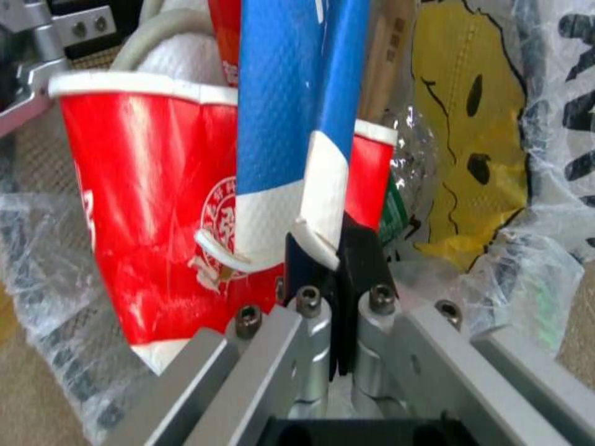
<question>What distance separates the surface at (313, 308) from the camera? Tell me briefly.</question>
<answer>From the viewpoint of this photo, the surface at (313, 308) is 0.092 m away.</answer>
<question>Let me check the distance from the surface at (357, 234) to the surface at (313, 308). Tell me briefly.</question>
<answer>The surface at (313, 308) lies at a distance from the surface at (357, 234) of about 0.039 m.</answer>
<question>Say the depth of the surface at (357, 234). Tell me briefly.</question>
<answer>The estimated depth of the surface at (357, 234) from the camera is 0.123 m.</answer>
